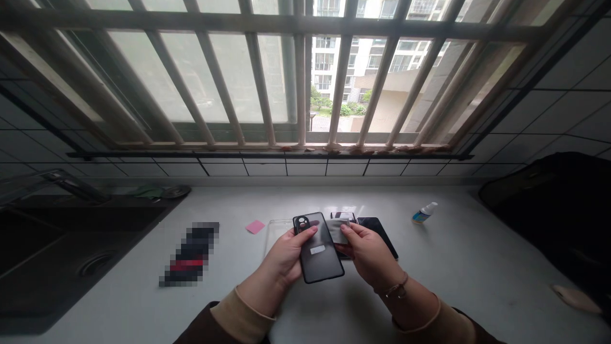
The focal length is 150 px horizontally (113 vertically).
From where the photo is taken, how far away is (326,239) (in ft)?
1.09

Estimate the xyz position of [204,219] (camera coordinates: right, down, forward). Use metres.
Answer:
(-0.299, 0.188, 0.468)

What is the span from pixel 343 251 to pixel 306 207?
22.4 cm

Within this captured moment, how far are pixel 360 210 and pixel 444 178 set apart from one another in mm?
417

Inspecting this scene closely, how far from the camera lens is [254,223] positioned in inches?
18.35

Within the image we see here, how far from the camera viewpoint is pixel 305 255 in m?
0.31

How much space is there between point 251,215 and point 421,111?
0.86 metres

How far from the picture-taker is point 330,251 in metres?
0.31

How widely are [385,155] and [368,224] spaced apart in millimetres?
315

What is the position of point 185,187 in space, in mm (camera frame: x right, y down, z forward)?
(-473, 82, 628)

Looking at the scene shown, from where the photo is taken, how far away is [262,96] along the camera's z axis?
418 millimetres

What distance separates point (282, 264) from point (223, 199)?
1.281 ft

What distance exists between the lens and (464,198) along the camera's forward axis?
552 millimetres

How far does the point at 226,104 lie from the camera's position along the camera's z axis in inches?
16.90

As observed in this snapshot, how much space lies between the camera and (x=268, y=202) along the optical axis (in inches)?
21.42

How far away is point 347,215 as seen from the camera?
48.9 centimetres

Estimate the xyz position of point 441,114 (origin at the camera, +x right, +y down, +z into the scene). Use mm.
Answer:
(421, -237, 463)
